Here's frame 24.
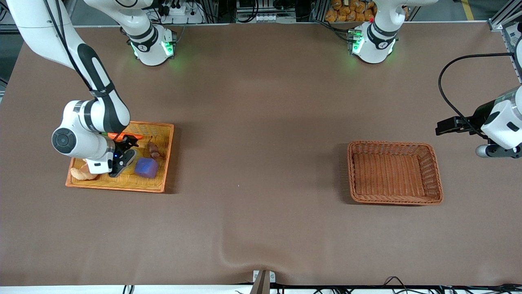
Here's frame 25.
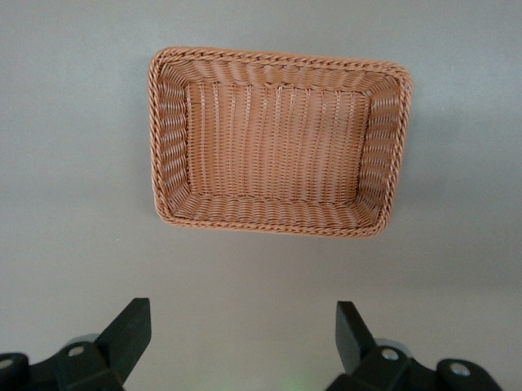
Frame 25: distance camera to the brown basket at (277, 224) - 47.5 cm.
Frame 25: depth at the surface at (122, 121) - 48.6 cm.
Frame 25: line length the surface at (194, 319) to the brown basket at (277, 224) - 27.2 cm.
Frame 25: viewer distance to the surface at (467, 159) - 50.3 cm.
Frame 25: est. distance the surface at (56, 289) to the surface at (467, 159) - 74.8 cm.
